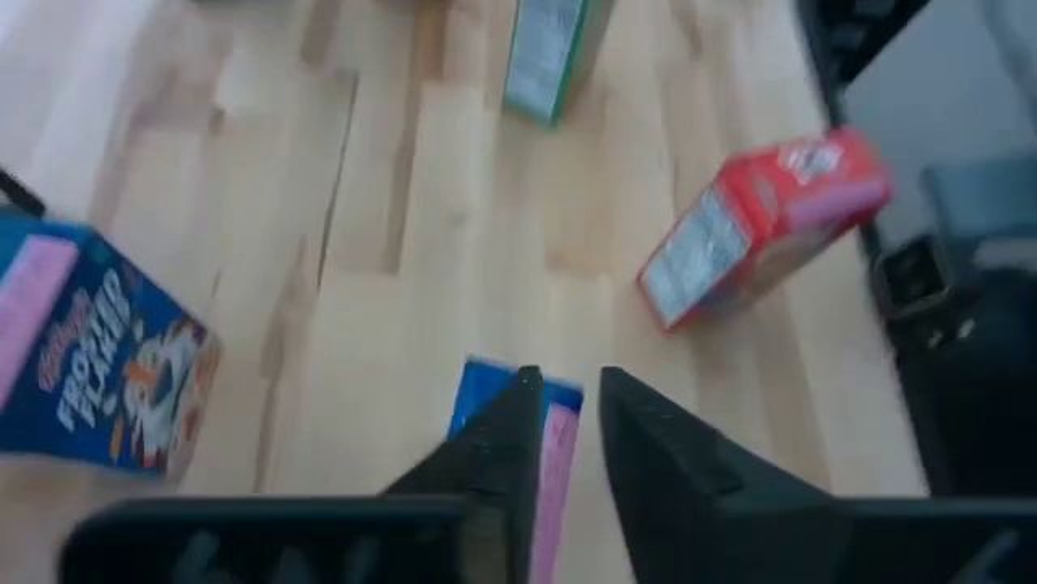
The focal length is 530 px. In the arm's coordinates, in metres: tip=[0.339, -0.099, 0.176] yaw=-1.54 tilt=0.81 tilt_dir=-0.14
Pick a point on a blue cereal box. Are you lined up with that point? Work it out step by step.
Blue cereal box: pixel (109, 356)
Going straight down, the gripper lands at: (485, 482)
Error right in the image ≈ -0.146 m
Error up in the image ≈ 0.033 m
Image right, in the arm's axes = (cos(yaw), sin(yaw)) = (cos(-1.54), sin(-1.54)) = (0.031, -1.000)
Image up, in the arm's axes = (-sin(yaw), cos(yaw)) = (1.000, 0.031)
Move = error right × image right + error up × image up = -0.146 × (0.031, -1.000) + 0.033 × (1.000, 0.031) = (0.028, 0.147) m
Target = tip + move = (0.339, -0.099) + (0.028, 0.147) = (0.367, 0.048) m
Distance to move = √(0.028² + 0.147²) = 0.150 m
Lined up (within 0.02 m)? 0.150 ≥ 0.02, so no
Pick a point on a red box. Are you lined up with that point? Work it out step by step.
Red box: pixel (789, 193)
Going straight down, the gripper lands at: (485, 482)
Error right in the image ≈ 0.112 m
Error up in the image ≈ 0.103 m
Image right, in the arm's axes = (cos(yaw), sin(yaw)) = (cos(-1.54), sin(-1.54)) = (0.031, -1.000)
Image up, in the arm's axes = (-sin(yaw), cos(yaw)) = (1.000, 0.031)
Move = error right × image right + error up × image up = 0.112 × (0.031, -1.000) + 0.103 × (1.000, 0.031) = (0.106, -0.109) m
Target = tip + move = (0.339, -0.099) + (0.106, -0.109) = (0.445, -0.208) m
Distance to move = √(0.106² + (-0.109)²) = 0.152 m
Lined up (within 0.02 m)? 0.152 ≥ 0.02, so no
